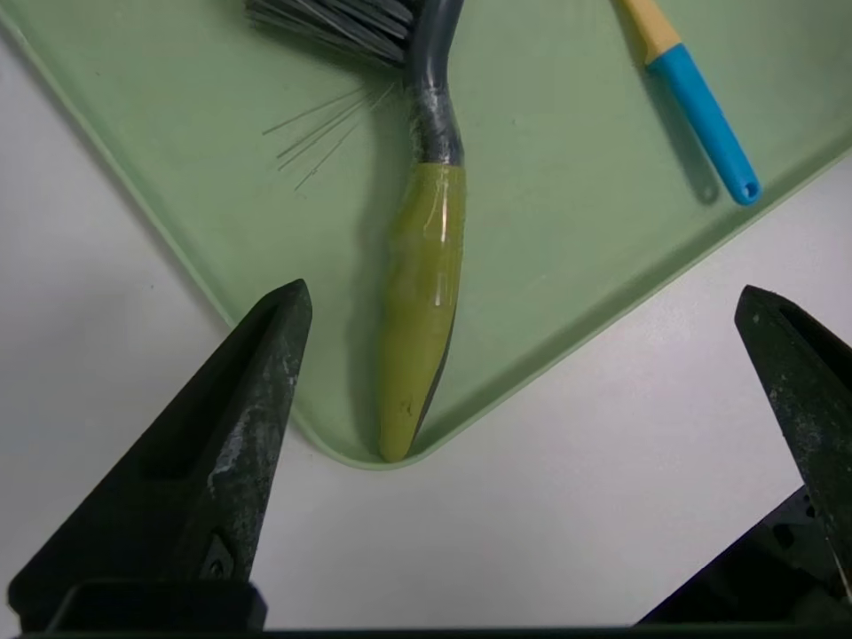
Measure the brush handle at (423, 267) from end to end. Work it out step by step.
Real span: about 10.8 cm
Edges: (407, 451), (433, 163)
Span in pixels = sqrt((433 - 407)^2 + (451 - 163)^2) = 289 px
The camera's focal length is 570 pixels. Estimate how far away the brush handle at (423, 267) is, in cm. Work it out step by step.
Depth = focal length * real span / span in pixels = 570 * 10.8 / 289 = 21.3 cm
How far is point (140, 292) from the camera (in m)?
0.216
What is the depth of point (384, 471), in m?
0.245
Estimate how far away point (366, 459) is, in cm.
23.6
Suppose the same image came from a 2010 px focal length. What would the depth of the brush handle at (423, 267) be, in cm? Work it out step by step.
Depth = focal length * real span / span in pixels = 2010 * 10.8 / 289 = 75.1 cm
